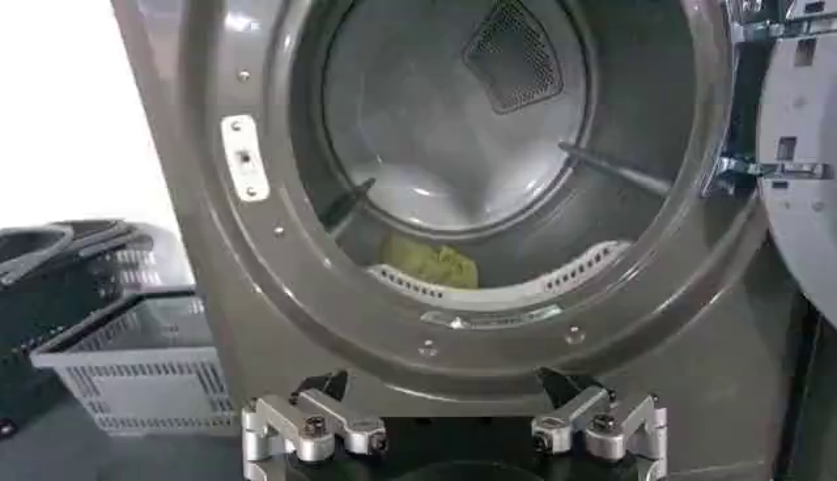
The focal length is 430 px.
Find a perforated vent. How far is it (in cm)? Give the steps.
Position in the image: (510, 58)
Opposite edges: (479, 78), (545, 36)
Apparent span = √((545 - 479)² + (78 - 36)²) = 78 px
Actual span ≈ 2.0 cm
Distance from the camera = focal length · actual span / apparent span = 430 · 2.0 / 78 = 11.0 cm
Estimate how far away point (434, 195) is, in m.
0.124
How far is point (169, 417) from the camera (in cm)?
9.3
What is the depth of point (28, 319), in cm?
10.3
